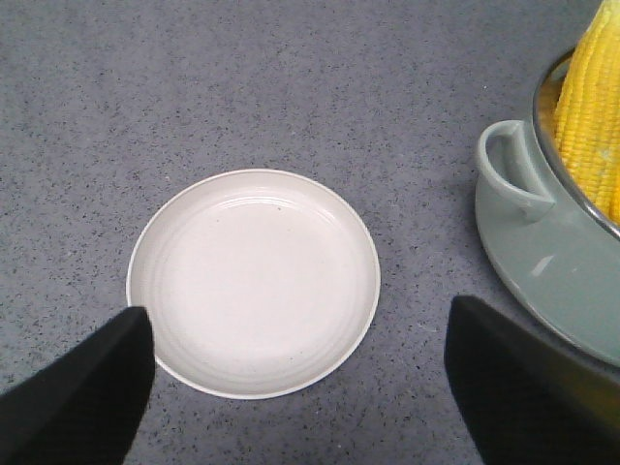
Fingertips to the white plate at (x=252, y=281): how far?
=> 0.274 meters.
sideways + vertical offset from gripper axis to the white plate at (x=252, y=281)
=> Left 0.032 meters; down 0.124 meters.
